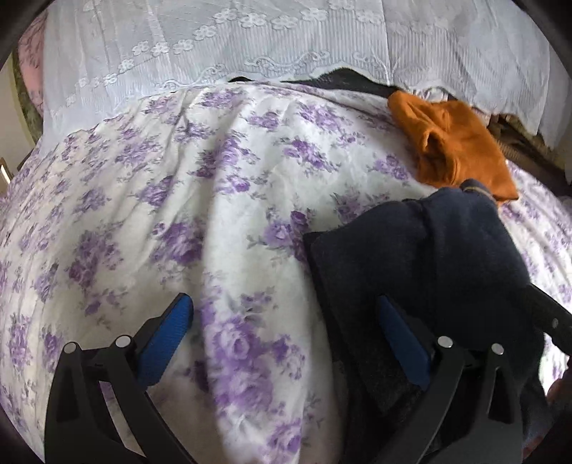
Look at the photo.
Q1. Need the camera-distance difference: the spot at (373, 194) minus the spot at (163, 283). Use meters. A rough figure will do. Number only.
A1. 0.07

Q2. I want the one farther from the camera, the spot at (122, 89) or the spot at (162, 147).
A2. spot at (122, 89)

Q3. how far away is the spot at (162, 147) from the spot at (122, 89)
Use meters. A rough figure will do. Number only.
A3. 0.38

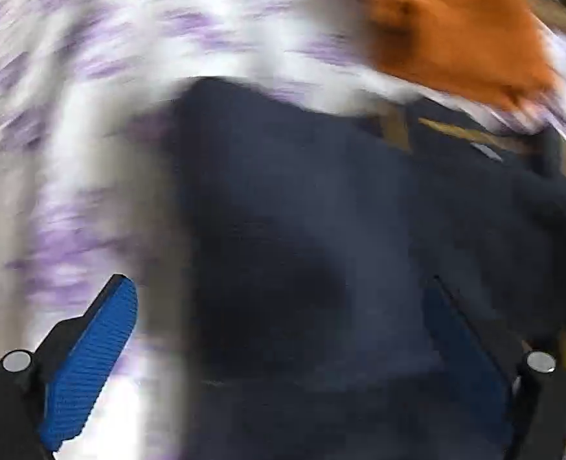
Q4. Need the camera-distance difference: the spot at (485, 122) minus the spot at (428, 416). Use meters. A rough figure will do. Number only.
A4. 0.13

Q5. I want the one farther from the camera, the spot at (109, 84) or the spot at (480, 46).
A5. spot at (480, 46)

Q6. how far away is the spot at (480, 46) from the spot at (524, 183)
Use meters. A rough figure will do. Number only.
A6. 0.11

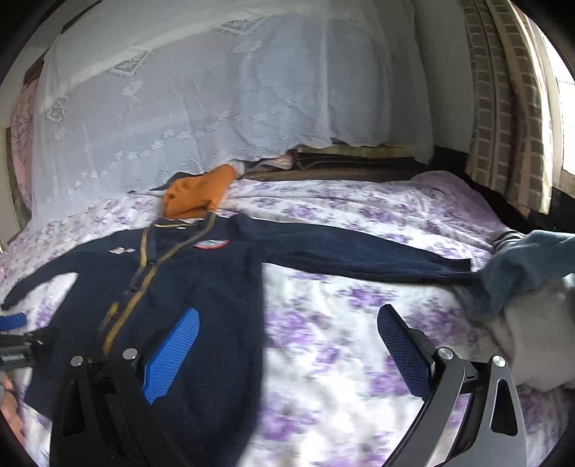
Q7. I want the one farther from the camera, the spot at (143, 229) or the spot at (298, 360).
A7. spot at (143, 229)

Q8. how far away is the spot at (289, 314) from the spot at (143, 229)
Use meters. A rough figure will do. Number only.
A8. 0.39

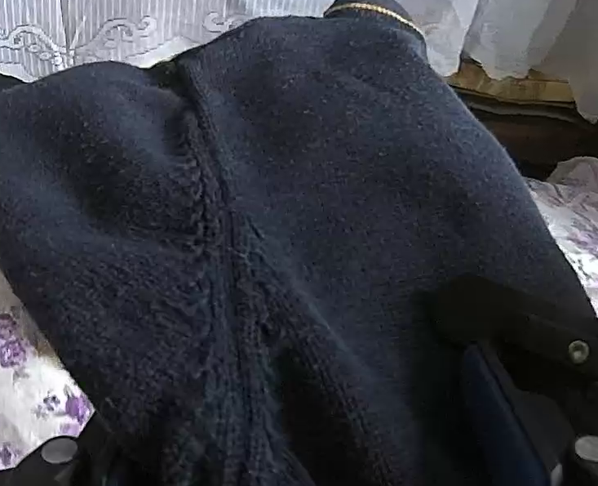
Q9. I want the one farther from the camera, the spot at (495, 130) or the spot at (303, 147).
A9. spot at (495, 130)

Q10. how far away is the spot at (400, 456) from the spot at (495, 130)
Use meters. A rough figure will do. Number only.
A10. 0.72

